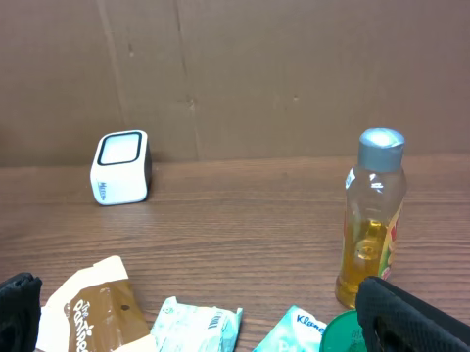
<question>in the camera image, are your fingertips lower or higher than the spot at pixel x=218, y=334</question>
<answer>Higher.</answer>
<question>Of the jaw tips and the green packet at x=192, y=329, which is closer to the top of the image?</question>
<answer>The jaw tips.</answer>
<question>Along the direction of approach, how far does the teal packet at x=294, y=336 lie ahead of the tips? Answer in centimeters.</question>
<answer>10.0 cm.</answer>
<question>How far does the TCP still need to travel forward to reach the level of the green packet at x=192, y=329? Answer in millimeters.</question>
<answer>119 mm.</answer>
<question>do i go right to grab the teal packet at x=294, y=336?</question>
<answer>Yes.</answer>
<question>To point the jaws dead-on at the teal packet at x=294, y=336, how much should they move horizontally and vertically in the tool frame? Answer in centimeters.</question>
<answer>6.8 cm right / 14.6 cm down.</answer>
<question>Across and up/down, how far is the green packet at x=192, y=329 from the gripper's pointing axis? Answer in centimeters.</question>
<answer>1.2 cm left / 16.1 cm down.</answer>
